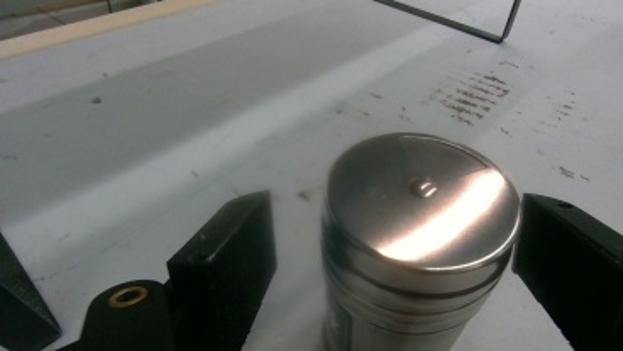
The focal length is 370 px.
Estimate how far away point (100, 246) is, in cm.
15.4
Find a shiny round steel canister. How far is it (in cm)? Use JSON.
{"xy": [420, 222], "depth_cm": 6.9}
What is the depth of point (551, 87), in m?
0.273
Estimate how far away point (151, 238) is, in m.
0.158
